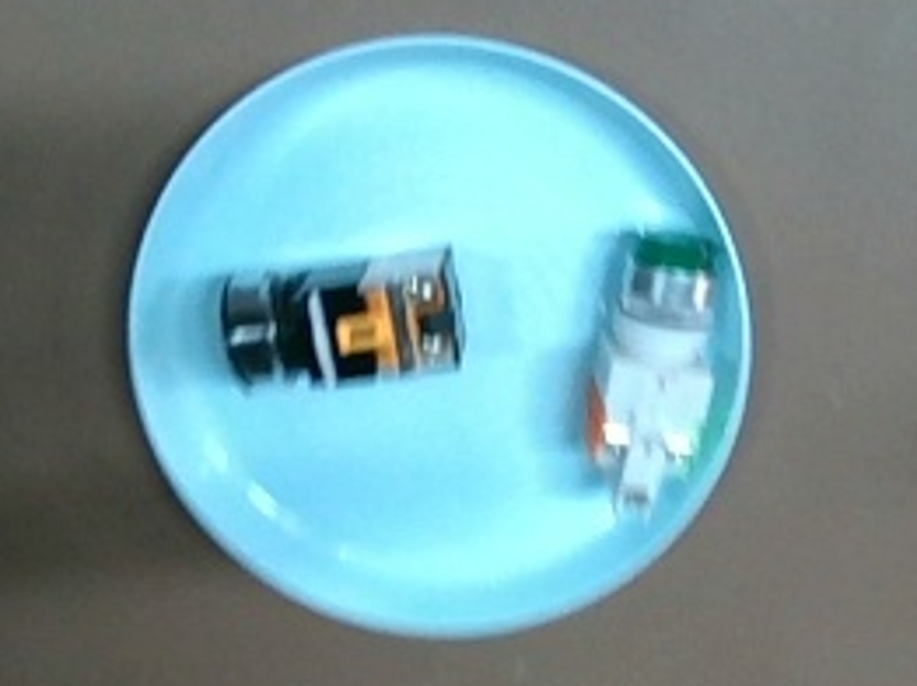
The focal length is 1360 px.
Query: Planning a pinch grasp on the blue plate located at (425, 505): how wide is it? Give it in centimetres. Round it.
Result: 18
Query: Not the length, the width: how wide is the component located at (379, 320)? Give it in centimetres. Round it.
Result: 3
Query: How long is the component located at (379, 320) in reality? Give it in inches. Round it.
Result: 3
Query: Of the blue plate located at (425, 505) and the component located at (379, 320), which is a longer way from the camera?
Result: blue plate
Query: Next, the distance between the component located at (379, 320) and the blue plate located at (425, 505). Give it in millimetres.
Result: 78
